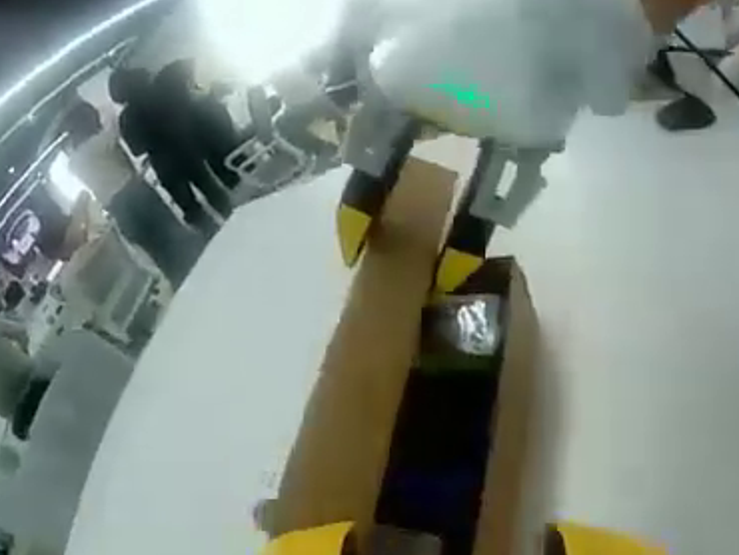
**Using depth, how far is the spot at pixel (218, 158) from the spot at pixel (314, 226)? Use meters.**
2.103m

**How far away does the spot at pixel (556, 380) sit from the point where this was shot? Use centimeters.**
32.8cm

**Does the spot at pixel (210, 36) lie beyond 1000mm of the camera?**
yes

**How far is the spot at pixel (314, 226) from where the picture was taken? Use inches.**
29.9in

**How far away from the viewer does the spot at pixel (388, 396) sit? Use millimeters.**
182mm

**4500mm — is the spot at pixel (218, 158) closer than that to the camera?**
yes

